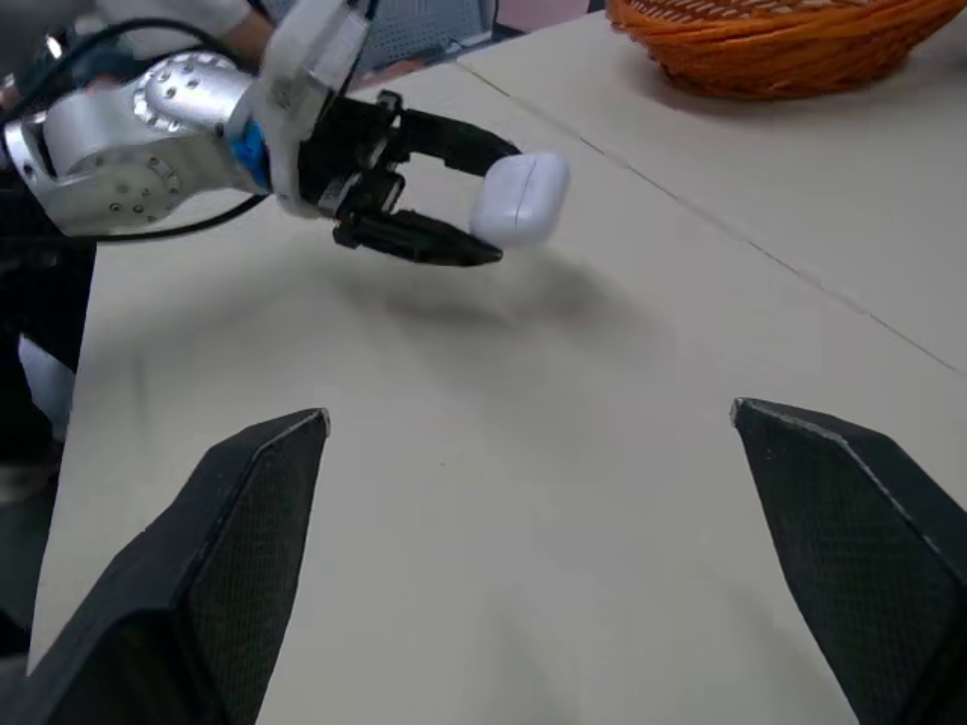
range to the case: 29.8 cm
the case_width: 4.5 cm
